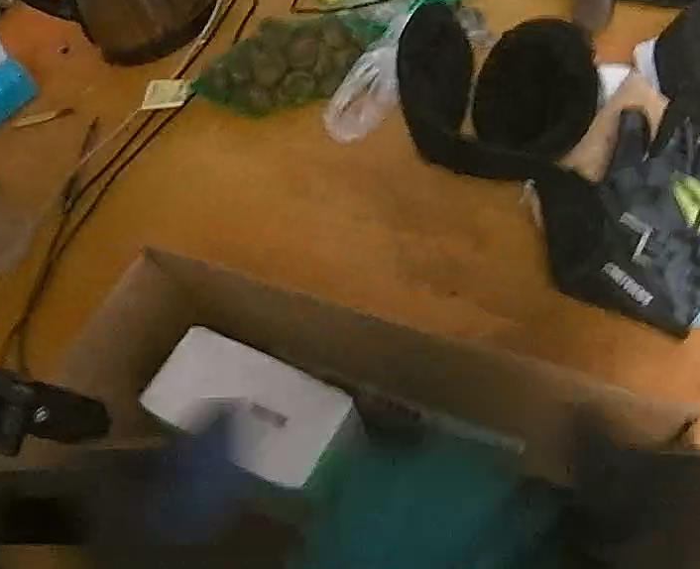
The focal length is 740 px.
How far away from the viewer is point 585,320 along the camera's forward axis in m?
0.436

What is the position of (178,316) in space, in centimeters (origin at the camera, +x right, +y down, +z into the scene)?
(-8.4, 1.6, 35.8)

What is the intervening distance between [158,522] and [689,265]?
0.393m

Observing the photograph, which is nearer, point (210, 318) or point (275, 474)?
point (275, 474)

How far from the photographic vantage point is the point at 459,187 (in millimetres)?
521

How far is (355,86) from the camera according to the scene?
587 millimetres

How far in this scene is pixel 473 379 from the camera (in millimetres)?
279

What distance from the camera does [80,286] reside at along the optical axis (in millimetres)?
571

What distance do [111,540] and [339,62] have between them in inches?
21.96

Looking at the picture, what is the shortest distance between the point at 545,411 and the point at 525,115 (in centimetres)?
28.3

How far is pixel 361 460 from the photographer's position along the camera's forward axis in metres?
0.303

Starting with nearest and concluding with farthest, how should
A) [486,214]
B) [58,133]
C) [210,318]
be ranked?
1. [210,318]
2. [486,214]
3. [58,133]

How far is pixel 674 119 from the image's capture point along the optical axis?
42.4 centimetres

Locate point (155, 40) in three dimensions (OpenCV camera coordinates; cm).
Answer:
(-20.3, -24.6, 71.6)

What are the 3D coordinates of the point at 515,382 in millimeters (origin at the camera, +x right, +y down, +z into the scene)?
(61, 37, 271)

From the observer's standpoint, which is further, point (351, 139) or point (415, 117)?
point (351, 139)

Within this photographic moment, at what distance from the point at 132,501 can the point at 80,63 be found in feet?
2.567

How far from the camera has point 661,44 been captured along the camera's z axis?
0.443 m

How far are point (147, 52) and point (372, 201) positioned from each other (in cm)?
34.1

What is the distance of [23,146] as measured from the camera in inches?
28.12

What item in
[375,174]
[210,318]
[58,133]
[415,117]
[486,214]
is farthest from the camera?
[58,133]

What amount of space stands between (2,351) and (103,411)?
1.191 ft
